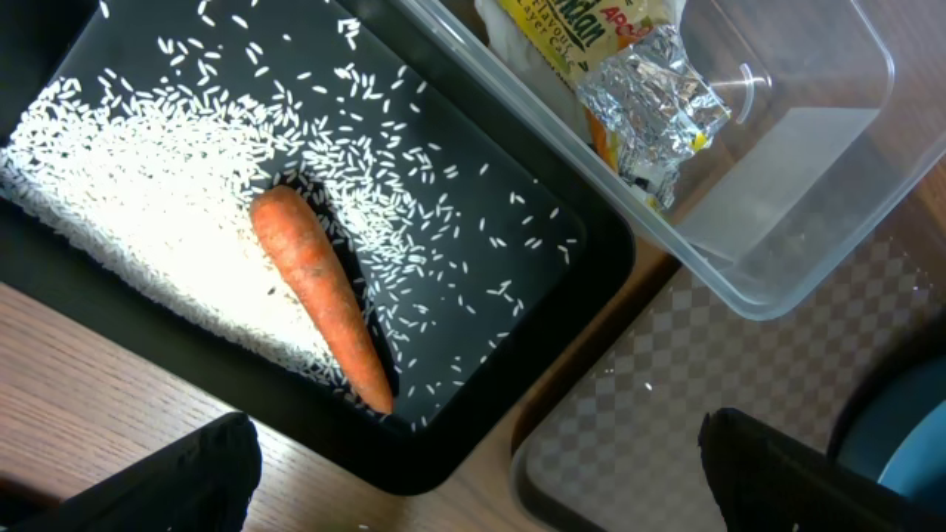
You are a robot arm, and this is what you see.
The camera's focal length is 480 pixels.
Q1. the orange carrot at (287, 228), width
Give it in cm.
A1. 2.4cm

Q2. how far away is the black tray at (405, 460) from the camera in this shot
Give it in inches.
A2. 11.1in

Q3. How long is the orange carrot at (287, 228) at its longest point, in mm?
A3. 133mm

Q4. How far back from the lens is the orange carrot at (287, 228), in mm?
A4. 218mm

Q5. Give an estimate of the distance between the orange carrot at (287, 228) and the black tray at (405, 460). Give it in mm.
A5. 153mm

